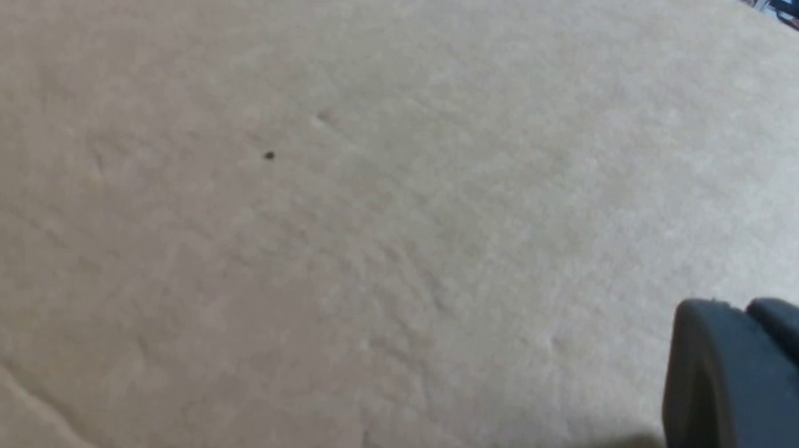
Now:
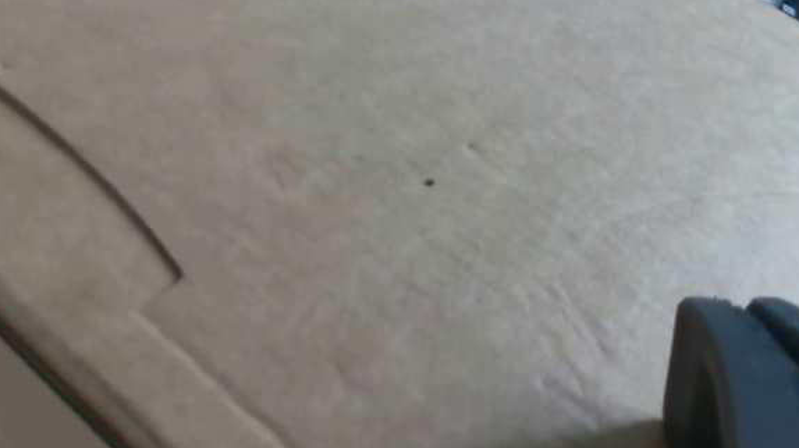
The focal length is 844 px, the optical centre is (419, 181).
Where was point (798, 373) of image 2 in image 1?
on the gripper
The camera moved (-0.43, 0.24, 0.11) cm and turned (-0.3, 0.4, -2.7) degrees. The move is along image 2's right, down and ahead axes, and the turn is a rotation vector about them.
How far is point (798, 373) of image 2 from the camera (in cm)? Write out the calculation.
In image 1: it moves with the camera, so can't triangulate
Depth ~ 9.4 cm
